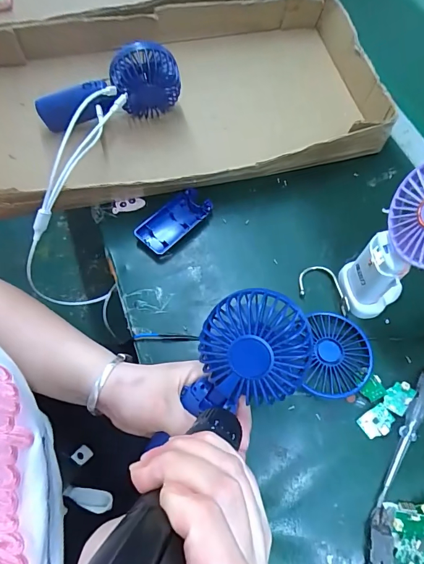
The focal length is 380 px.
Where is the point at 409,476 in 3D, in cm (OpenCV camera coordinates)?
(17.7, 17.4, 34.0)

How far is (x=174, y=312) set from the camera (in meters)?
0.409

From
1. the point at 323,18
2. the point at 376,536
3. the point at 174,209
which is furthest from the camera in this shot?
the point at 323,18

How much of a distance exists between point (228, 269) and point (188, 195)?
0.351 ft

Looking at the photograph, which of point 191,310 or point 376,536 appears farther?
point 191,310

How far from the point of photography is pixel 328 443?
0.360 m

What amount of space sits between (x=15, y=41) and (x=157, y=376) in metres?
0.491

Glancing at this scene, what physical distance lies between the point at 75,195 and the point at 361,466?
401 millimetres

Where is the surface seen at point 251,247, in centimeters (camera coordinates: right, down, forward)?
(4.6, -4.0, 44.8)

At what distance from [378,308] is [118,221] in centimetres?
31.1

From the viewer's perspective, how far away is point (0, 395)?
0.271 meters

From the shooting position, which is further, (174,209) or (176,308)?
(174,209)

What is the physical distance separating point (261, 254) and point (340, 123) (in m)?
0.206

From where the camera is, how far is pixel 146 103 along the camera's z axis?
1.670 ft

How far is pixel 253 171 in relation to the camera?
449mm

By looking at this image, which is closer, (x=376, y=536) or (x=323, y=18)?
(x=376, y=536)

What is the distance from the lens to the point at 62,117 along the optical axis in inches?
19.09

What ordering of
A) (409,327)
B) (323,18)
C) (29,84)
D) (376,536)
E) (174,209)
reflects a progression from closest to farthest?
(376,536) < (409,327) < (174,209) < (29,84) < (323,18)

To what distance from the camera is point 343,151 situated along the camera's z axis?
47.7 cm

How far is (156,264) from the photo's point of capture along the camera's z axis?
1.439ft

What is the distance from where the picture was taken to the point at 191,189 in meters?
0.465

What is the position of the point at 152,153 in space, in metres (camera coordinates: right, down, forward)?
(-0.079, -0.173, 0.512)

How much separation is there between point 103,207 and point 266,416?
30.4cm
